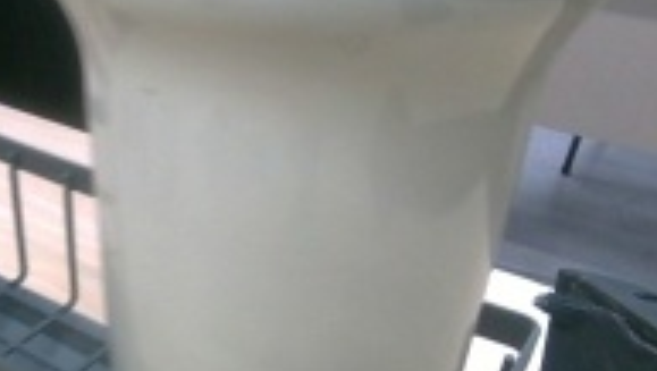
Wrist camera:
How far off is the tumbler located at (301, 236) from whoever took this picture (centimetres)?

about 11.3 cm

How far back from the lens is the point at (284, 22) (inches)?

about 3.7 in

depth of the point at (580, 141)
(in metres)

about 2.341 m

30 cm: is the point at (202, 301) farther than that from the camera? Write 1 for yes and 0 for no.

0

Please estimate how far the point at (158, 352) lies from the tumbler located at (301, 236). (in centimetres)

about 4.0 cm

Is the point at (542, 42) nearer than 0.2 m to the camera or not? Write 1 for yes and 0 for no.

1

